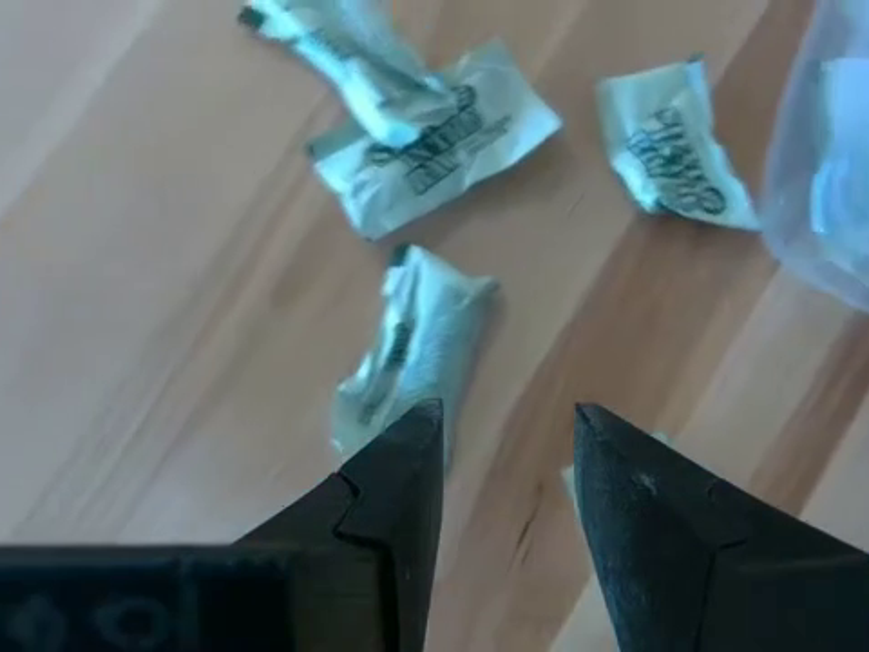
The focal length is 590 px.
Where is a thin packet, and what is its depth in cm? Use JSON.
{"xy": [415, 364], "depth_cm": 15.1}
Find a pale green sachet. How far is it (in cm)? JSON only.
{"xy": [391, 182], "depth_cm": 14.9}
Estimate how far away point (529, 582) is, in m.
0.16
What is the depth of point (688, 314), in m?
0.16
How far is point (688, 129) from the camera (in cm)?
16.3
